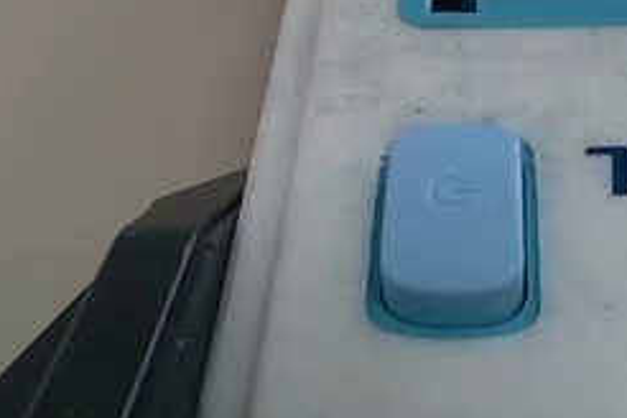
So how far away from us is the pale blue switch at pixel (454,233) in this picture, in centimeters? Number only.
7.5

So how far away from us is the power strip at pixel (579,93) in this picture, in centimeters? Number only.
8.9

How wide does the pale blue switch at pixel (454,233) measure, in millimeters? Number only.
11

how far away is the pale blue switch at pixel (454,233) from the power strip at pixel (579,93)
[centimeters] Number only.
2.1

